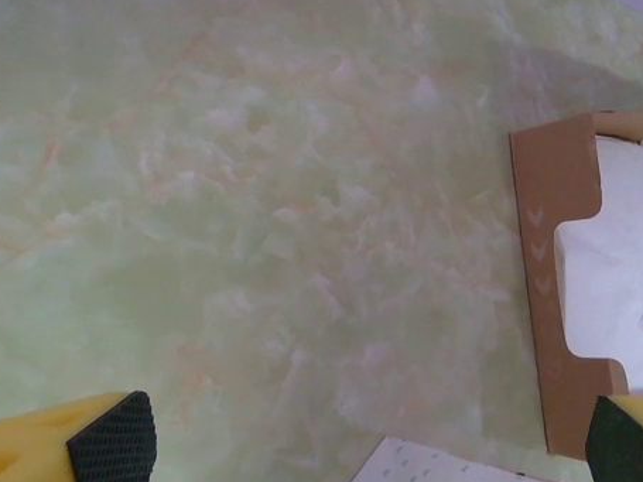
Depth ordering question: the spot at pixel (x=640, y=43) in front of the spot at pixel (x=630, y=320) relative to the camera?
No.
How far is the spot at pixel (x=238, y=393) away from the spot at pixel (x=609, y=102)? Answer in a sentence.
It's about 37.6cm.
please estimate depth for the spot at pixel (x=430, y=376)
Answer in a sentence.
The camera is 29.3cm from the spot at pixel (x=430, y=376).
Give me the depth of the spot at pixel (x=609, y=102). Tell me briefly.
Close to 42.9cm.
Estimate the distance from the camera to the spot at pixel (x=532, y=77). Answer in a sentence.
The depth is 37.2cm.
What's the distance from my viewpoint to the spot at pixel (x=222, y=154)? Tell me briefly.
About 23.9cm from the camera.
